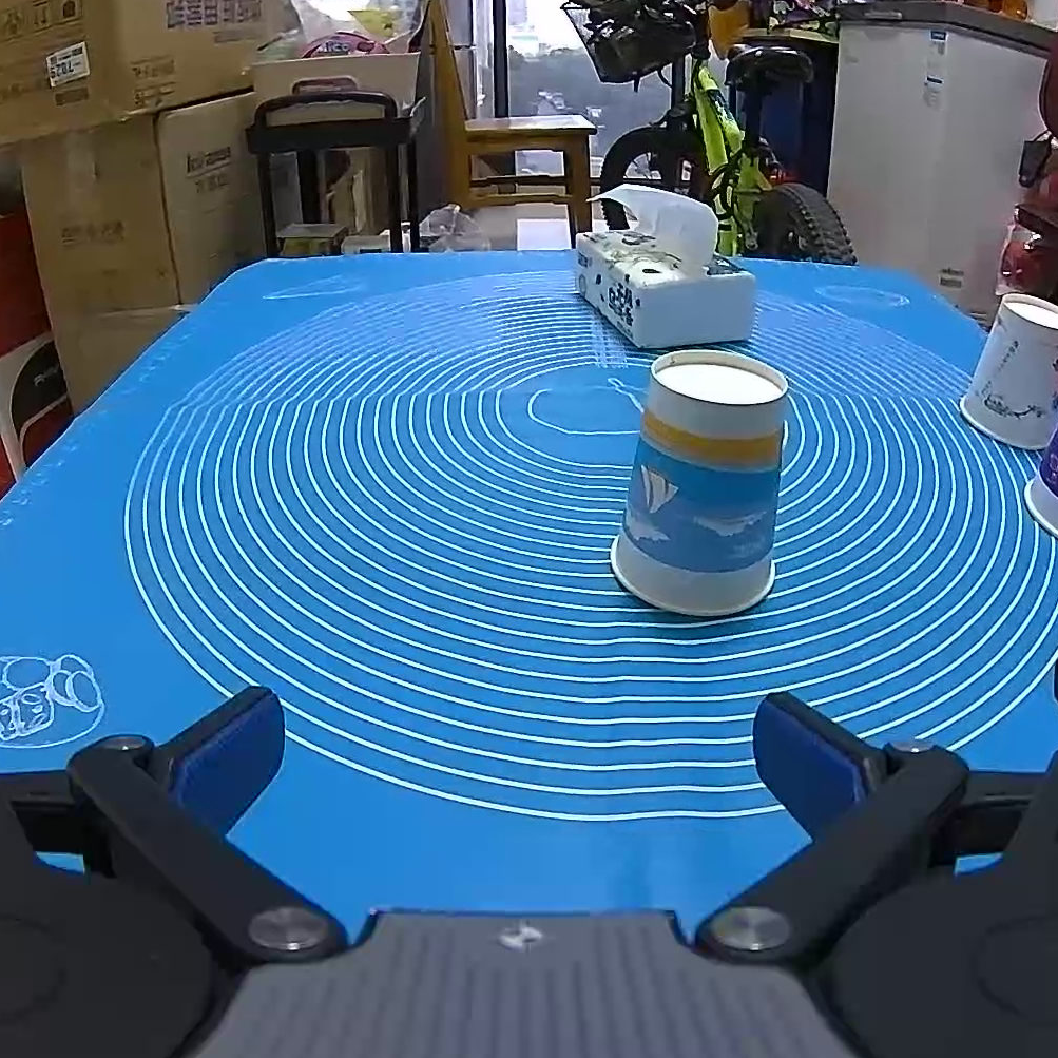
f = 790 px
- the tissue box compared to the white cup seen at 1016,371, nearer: The white cup
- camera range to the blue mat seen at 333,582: 12.1 inches
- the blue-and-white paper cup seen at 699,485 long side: 3.9 inches
